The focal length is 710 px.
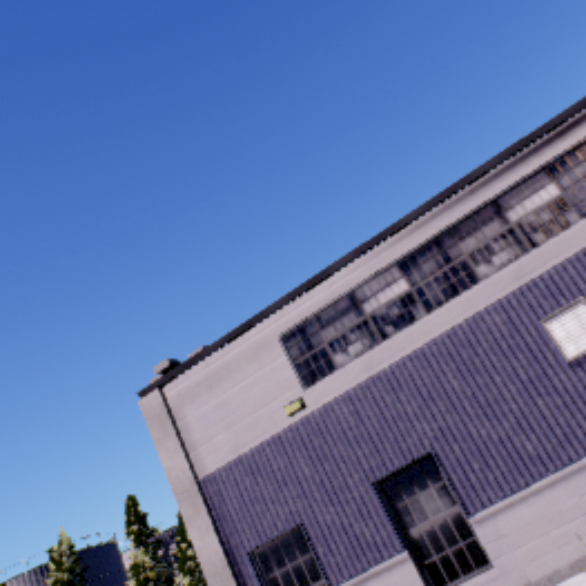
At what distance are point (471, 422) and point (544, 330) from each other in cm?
246

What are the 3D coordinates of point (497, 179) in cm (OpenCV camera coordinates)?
(458, -258, 1572)

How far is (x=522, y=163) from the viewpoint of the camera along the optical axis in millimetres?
15534

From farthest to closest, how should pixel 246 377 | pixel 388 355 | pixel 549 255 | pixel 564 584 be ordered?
pixel 246 377
pixel 388 355
pixel 549 255
pixel 564 584

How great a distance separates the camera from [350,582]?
16.1 m

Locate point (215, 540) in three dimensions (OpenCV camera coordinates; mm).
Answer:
(-1828, 5713, 17421)

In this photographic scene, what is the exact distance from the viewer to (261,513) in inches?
677

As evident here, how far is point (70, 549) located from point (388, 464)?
57.9 m

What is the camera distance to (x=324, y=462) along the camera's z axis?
1669 cm

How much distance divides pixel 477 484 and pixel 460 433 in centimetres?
106

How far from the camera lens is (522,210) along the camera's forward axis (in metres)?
15.6

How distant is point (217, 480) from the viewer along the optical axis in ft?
58.4

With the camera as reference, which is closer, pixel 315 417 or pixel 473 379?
pixel 473 379

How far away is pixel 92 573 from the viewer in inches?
2917

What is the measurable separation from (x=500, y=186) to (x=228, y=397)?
8.23m

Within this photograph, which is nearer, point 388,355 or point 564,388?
point 564,388

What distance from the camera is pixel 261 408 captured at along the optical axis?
1752 cm

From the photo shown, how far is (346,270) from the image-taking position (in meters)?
17.0

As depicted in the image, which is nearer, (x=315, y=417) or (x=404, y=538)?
(x=404, y=538)

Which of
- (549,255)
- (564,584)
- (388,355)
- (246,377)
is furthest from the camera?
(246,377)

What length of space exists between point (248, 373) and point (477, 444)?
5.67 metres

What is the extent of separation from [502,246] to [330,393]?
5132 millimetres

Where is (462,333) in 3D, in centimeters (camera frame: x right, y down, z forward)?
(369, 81, 1569)
